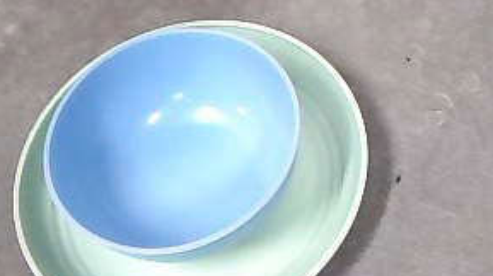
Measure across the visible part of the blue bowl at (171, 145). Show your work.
Physical size ≈ 13.1 cm
Edge pixels: (110, 245), (236, 38)
Size in the image = √((236 − 110)² + (245 − 38)²) = 242 px
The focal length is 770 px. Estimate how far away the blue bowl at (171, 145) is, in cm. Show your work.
Distance = focal length × physical size / size in the image = 770 × 13.1 / 242 = 41.7 cm
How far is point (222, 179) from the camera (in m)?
0.442
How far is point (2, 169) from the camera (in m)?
0.473
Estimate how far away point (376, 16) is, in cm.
48.3
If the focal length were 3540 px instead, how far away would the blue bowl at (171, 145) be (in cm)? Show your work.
Distance = focal length × physical size / size in the image = 3540 × 13.1 / 242 = 191.6 cm
